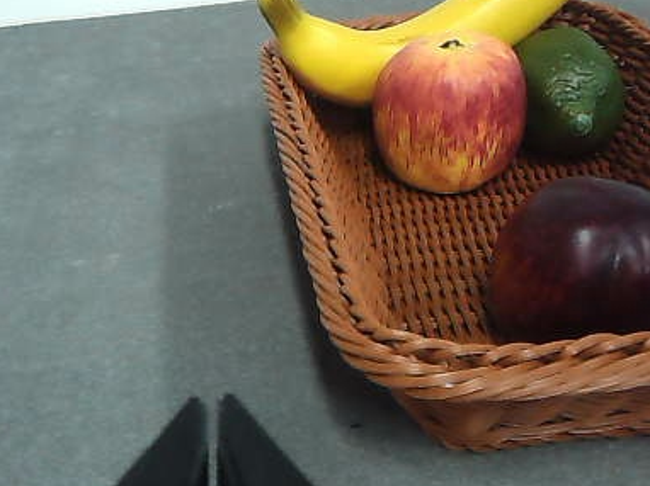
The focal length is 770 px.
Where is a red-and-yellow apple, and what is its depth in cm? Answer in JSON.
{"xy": [448, 109], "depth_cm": 33.7}
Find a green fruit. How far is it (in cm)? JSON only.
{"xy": [572, 79], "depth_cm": 35.8}
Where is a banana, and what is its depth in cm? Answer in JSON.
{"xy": [334, 58], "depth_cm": 38.7}
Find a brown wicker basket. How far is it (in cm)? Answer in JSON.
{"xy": [395, 254], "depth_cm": 33.6}
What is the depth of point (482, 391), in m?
0.204
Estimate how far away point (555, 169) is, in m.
0.381
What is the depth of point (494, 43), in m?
0.352
